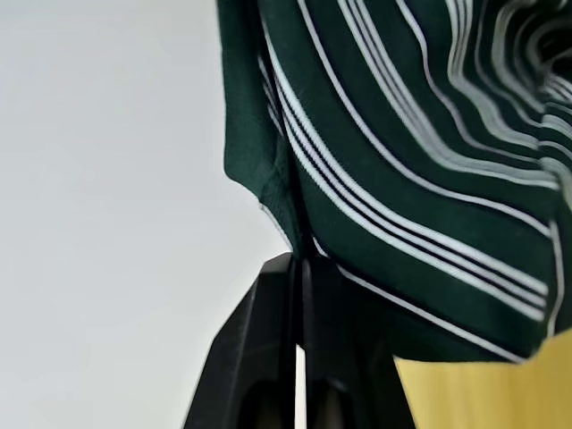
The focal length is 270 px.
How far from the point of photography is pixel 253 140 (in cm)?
10.6

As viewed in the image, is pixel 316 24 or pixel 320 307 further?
pixel 316 24

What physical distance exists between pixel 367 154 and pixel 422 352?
75 mm

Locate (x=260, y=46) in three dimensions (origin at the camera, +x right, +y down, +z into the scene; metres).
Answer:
(-0.012, -0.076, 0.111)

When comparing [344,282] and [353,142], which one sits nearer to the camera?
[344,282]

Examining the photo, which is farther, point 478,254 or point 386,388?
point 478,254

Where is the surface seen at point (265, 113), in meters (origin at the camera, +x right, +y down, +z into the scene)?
(-0.010, -0.046, 0.106)

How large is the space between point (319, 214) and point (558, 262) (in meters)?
0.093

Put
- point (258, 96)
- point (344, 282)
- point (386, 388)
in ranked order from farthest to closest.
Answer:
point (258, 96) > point (344, 282) > point (386, 388)

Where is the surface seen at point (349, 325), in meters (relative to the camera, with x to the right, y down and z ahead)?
(0.014, 0.022, 0.063)

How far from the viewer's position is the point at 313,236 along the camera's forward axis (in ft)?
0.315

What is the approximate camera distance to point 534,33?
14.4cm

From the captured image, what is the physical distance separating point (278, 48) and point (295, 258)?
0.089 meters

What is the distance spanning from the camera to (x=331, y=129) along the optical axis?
4.30 inches

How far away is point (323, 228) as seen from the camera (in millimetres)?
98

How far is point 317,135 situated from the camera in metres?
0.107

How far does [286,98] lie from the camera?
4.26 inches

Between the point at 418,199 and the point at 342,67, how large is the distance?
0.066 metres

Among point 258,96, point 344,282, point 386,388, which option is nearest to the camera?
point 386,388

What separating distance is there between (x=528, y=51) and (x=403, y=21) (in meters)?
0.084

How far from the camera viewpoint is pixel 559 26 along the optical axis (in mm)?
139

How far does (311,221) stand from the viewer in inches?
3.86
